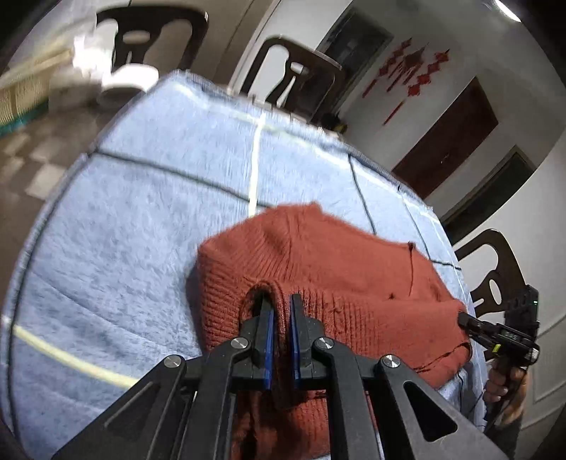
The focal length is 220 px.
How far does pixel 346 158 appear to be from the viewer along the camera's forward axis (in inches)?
13.74

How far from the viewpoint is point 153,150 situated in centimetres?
16.0

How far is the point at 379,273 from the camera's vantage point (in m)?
0.220

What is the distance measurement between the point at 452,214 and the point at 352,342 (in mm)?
3088

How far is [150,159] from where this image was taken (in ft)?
0.505

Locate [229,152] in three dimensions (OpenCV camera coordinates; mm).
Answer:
(-54, -96, 213)

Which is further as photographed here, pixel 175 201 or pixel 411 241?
pixel 411 241

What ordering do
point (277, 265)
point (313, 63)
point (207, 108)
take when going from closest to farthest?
point (277, 265)
point (207, 108)
point (313, 63)

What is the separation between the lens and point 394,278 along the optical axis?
231 mm

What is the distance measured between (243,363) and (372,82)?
139.98 inches

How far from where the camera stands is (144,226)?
12.6 cm

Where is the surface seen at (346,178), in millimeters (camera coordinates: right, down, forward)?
(101, -99, 313)

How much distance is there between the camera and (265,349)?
7.3 centimetres

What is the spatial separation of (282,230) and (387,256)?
15.3cm

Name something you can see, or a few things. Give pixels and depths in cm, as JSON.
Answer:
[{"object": "light blue blanket", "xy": [141, 212], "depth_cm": 13.0}, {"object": "rust-red knitted sweater", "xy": [336, 268], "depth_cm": 18.9}]

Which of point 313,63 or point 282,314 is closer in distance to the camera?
point 282,314

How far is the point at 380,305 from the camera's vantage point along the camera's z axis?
15.2 cm

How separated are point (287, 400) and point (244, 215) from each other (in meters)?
0.140
